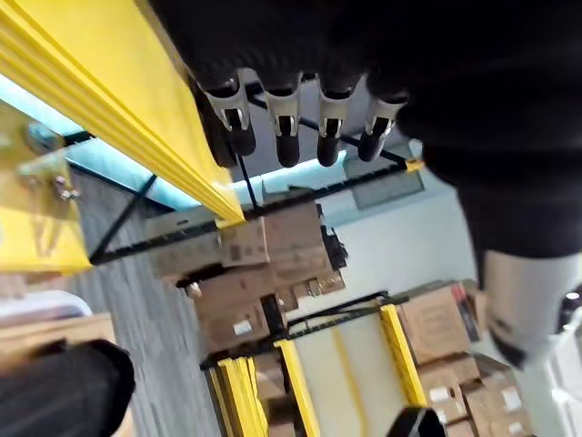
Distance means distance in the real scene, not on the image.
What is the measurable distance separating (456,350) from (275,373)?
1.250 m

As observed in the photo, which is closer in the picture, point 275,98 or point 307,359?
point 275,98

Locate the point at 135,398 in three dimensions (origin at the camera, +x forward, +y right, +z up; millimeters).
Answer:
(1089, -616, -628)

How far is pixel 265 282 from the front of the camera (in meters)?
1.816

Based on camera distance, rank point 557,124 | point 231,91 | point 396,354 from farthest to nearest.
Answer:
point 396,354 > point 231,91 > point 557,124

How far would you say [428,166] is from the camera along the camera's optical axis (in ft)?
0.392

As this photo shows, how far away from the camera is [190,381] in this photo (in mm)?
1529

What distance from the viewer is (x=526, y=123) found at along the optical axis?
71 mm

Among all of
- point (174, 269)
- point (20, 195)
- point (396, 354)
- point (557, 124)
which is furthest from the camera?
point (396, 354)

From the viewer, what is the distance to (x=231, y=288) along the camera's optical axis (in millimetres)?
1793

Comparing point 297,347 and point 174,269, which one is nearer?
point 174,269

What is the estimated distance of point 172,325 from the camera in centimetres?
149.5

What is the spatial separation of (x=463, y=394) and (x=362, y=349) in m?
0.689

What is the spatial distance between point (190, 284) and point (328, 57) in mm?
1738

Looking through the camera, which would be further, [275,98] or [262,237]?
[262,237]

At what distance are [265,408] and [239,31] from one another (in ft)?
7.057

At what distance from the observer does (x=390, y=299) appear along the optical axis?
1912mm

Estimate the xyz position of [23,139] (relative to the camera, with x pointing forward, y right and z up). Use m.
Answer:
(0.719, -0.698, 0.242)

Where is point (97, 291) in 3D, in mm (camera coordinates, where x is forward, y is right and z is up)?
(1068, -747, -215)

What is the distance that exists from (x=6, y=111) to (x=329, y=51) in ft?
3.252

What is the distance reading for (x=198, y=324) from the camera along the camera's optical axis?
1.759 meters

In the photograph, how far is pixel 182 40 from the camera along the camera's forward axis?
7.5 centimetres

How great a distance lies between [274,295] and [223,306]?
1.067ft
